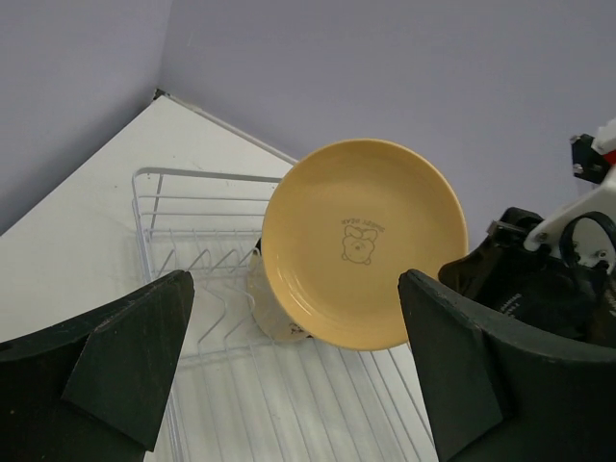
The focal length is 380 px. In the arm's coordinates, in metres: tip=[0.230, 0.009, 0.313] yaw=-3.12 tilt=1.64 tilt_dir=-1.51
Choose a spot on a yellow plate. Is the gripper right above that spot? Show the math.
Yellow plate: at (364, 212)
Going straight down, the gripper lands at: (160, 458)
Offset right in the picture ≈ 0.107 m
Offset up in the picture ≈ 0.176 m
Picture right, in the arm's axes = (cos(yaw), sin(yaw)) = (cos(-3.12), sin(-3.12)) = (-1.000, -0.022)
Picture up, in the arm's axes = (-sin(yaw), cos(yaw)) = (0.022, -1.000)
Move = offset right × picture right + offset up × picture up = 0.107 × (-1.000, -0.022) + 0.176 × (0.022, -1.000) = (-0.103, -0.178) m
New position = tip + move = (0.230, 0.009) + (-0.103, -0.178) = (0.127, -0.169) m
Distance to move = √((-0.103)² + (-0.178)²) = 0.206 m
Lined up (within 0.02 m)? 0.206 ≥ 0.02, so no
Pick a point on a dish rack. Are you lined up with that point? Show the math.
Dish rack: at (253, 398)
Going straight down, the gripper lands at: (160, 458)
Offset right in the picture ≈ 0.085 m
Offset up in the picture ≈ 0.070 m
Picture right, in the arm's axes = (cos(yaw), sin(yaw)) = (cos(-3.12), sin(-3.12)) = (-1.000, -0.022)
Picture up, in the arm's axes = (-sin(yaw), cos(yaw)) = (0.022, -1.000)
Move = offset right × picture right + offset up × picture up = 0.085 × (-1.000, -0.022) + 0.070 × (0.022, -1.000) = (-0.083, -0.072) m
New position = tip + move = (0.230, 0.009) + (-0.083, -0.072) = (0.147, -0.063) m
Distance to move = √((-0.083)² + (-0.072)²) = 0.110 m
Lined up (within 0.02 m)? 0.110 ≥ 0.02, so no
